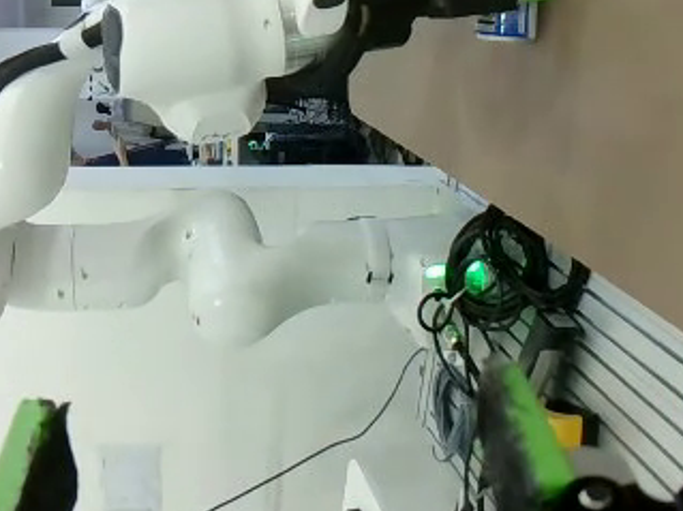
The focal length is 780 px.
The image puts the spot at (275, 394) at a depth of 6.7 feet.
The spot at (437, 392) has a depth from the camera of 3.9 feet.
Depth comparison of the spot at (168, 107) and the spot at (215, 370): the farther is the spot at (215, 370).
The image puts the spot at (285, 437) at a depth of 7.0 feet.
